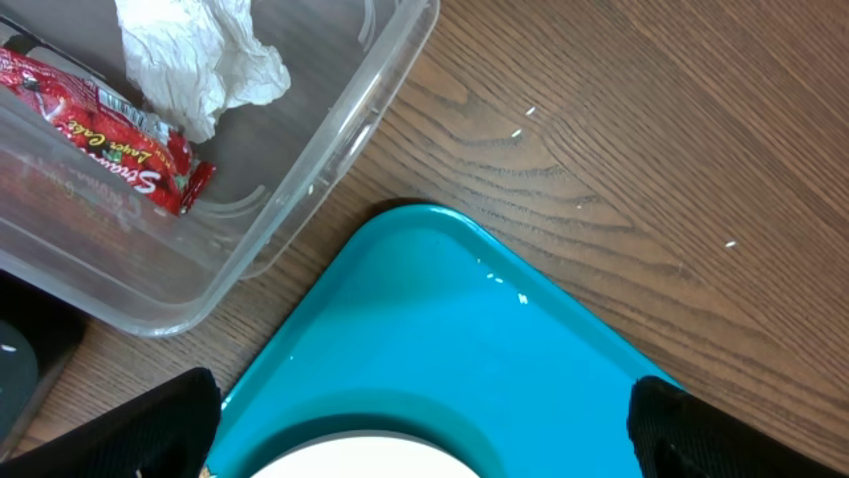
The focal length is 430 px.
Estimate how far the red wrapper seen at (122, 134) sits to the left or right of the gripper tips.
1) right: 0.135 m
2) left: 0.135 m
2

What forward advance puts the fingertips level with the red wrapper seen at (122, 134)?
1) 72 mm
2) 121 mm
2

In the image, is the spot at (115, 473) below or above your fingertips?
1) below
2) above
1

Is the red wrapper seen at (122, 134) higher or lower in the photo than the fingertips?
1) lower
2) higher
2

